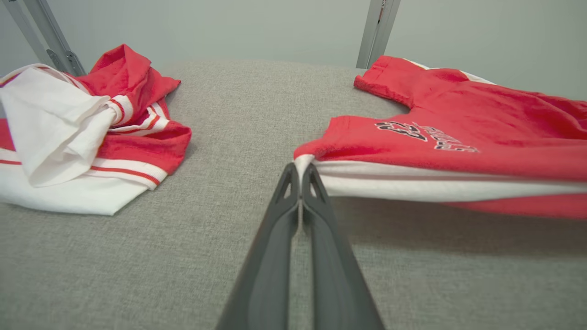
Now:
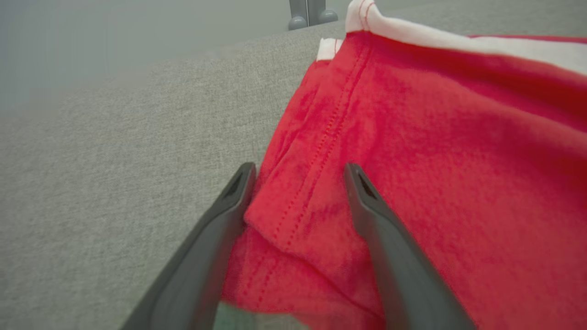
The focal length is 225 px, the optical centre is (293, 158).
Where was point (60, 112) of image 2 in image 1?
[260, 63]
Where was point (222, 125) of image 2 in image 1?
[344, 82]
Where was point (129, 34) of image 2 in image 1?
[251, 49]
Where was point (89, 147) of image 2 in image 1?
[285, 76]
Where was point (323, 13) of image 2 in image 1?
hidden
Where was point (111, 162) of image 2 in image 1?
[298, 81]
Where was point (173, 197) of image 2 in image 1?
[329, 93]
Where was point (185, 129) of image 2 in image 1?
[328, 80]
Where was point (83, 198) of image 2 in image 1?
[290, 87]
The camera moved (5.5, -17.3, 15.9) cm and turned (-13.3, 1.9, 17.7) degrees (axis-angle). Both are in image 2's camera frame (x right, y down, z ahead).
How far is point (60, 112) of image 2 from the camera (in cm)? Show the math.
Same point in image 1: (260, 63)
Lens distortion: too large to triangulate
Estimated depth ≈ 16.1 cm
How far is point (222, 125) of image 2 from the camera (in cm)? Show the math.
Same point in image 1: (344, 82)
Lens distortion: small
Without the rotation = (344, 82) rotated by (13.3, -1.9, -17.7) degrees = (305, 6)
Disparity in y = 6 − 125 = -119 px
Pixels from centre = 6 − 158 = -152 px
Depth = (focal length × move down − pixels from centre × move ahead) ÷ disparity = (225 × (-17.3) − (-152) × 15.9) ÷ (-119) = (-3892.5 − (-2416.8)) ÷ (-119) = -1475.7 ÷ (-119) = 12.4 cm
